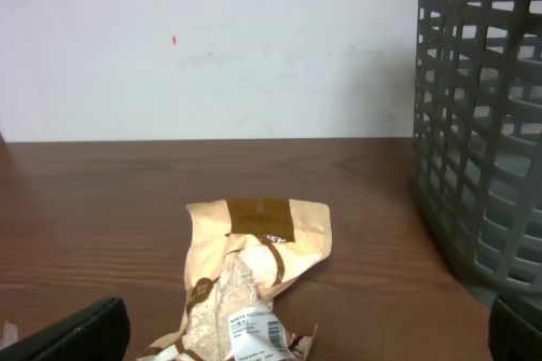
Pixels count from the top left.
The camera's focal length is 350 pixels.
**Question:** Forward gap along the approach axis between gripper tips and the brown packet, in inches? Answer in JSON.
**Answer:** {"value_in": 8.5}

**Question:** am I lined up on the brown packet to within 2 inches
Answer in JSON.
**Answer:** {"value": false}

